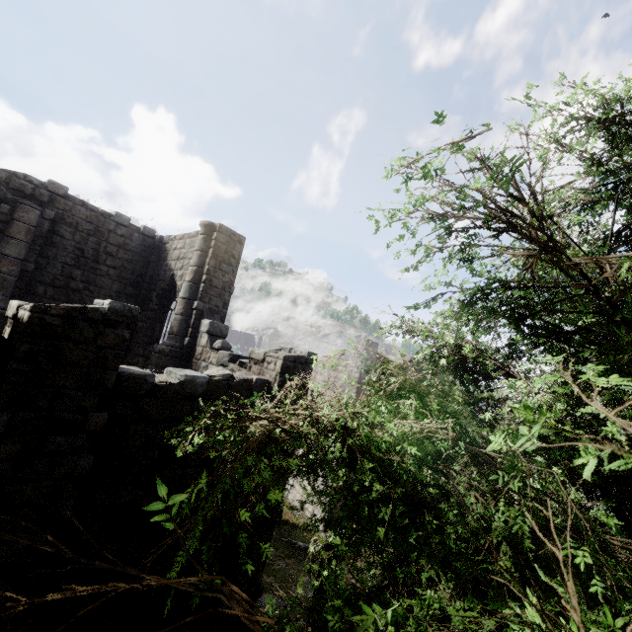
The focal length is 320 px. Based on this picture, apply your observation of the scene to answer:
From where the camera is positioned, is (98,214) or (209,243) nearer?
(209,243)

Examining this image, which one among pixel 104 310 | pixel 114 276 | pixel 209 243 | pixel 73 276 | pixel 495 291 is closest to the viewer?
pixel 495 291

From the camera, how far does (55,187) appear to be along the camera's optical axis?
1179cm

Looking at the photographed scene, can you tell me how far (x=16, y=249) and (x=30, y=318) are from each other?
30.5 ft

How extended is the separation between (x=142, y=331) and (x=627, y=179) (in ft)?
49.5

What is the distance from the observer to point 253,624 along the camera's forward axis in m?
1.28

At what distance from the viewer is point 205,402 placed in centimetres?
689

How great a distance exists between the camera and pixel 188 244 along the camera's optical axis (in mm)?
13242

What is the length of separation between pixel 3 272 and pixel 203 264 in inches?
252

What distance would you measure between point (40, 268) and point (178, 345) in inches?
242

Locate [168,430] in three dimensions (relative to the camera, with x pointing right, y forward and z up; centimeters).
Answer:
(-294, 630, -227)

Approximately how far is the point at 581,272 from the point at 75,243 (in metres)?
15.5

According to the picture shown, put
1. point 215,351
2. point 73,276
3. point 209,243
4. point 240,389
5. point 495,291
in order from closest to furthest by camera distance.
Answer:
point 495,291 < point 240,389 < point 215,351 < point 209,243 < point 73,276

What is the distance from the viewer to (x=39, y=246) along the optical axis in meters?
11.4

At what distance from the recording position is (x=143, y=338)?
13555 millimetres

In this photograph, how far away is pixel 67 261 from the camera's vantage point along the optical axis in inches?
486

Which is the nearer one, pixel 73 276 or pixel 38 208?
pixel 38 208

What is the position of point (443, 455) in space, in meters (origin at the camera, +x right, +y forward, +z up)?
(1.50, 3.71, -1.64)

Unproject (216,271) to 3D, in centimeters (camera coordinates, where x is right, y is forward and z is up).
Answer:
(-369, 1174, 167)

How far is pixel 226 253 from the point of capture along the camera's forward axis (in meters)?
12.0

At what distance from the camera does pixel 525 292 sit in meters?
2.91

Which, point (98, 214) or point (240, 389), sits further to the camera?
point (98, 214)

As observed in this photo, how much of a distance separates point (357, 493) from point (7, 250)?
1361 cm
